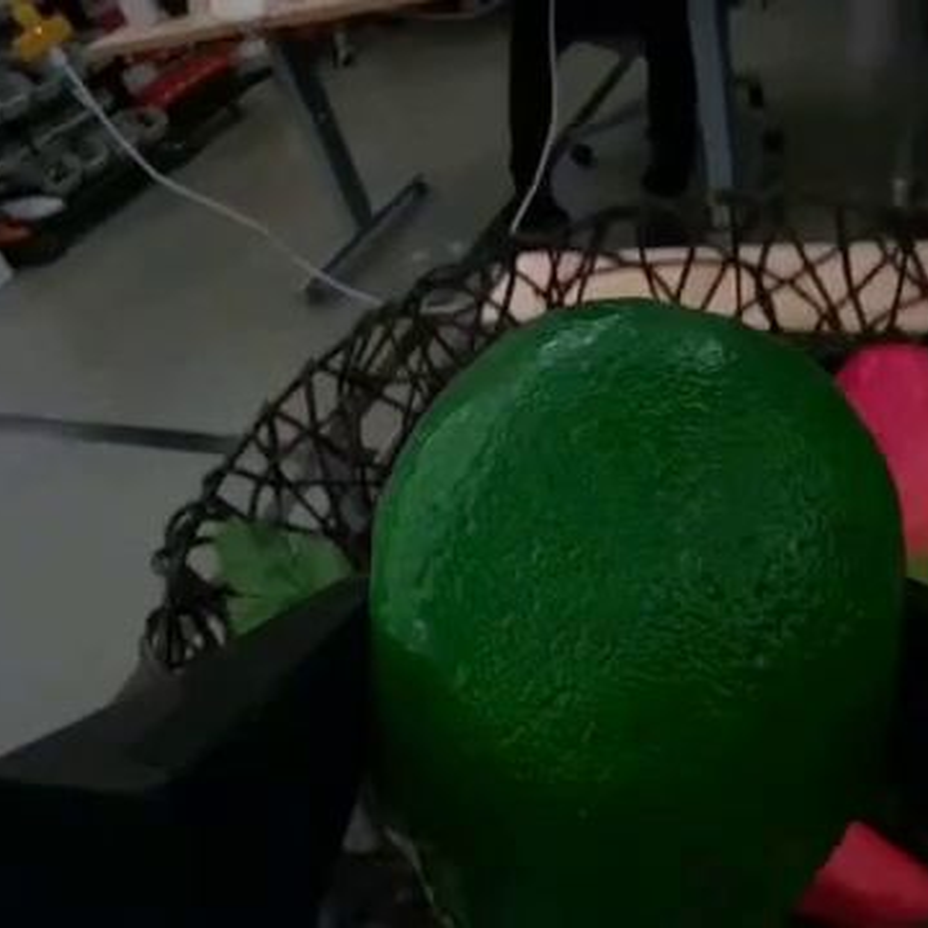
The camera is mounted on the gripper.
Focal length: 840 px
Q1. sideways offset the round green fruit at x=632, y=607 vs gripper
Report lengths in cm.
A1. Close to 0.3 centimetres left.

Q2. Vertically, in the gripper's view, how far is the round green fruit at x=632, y=607 from the jaws' center line? Report lengths in cm.
A2. Moving 1.6 centimetres up aligns it.

